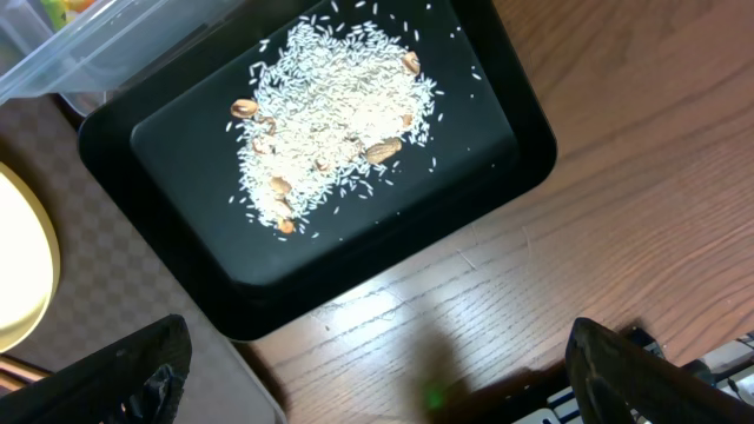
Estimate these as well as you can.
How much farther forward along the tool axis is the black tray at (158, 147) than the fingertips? Approximately 20.2 centimetres
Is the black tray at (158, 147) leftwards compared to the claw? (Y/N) Y
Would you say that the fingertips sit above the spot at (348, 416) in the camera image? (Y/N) Y
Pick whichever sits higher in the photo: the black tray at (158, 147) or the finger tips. The black tray at (158, 147)
